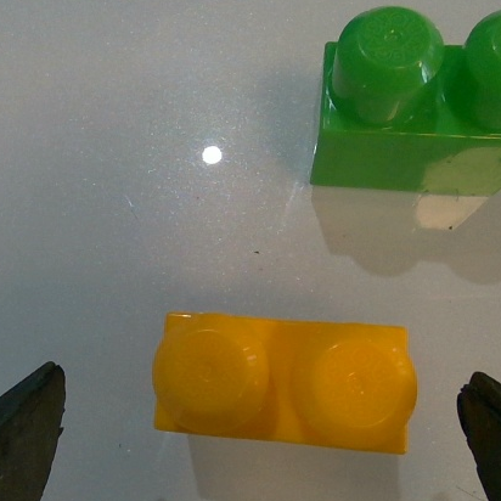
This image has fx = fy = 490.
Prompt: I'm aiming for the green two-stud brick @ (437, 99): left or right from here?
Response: right

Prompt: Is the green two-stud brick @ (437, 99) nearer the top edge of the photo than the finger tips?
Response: yes

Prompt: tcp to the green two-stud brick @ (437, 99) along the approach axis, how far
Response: 63 mm

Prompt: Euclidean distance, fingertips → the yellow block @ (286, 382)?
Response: 18 mm

